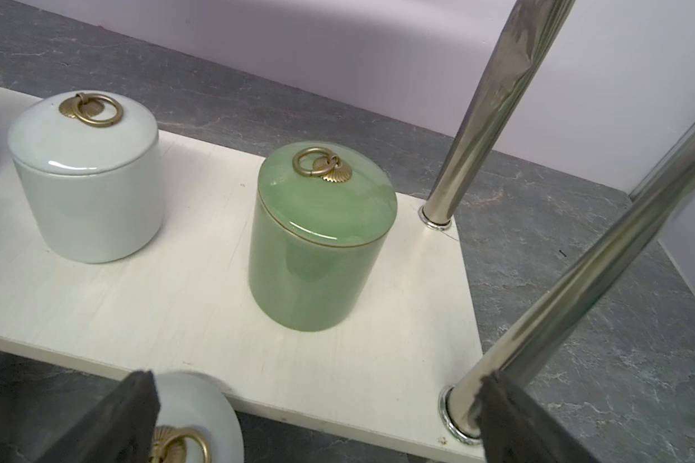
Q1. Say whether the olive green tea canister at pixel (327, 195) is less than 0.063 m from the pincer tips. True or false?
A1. False

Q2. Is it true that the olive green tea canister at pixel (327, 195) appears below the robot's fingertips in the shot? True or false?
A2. False

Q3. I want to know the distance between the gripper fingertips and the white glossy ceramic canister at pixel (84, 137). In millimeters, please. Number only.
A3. 179

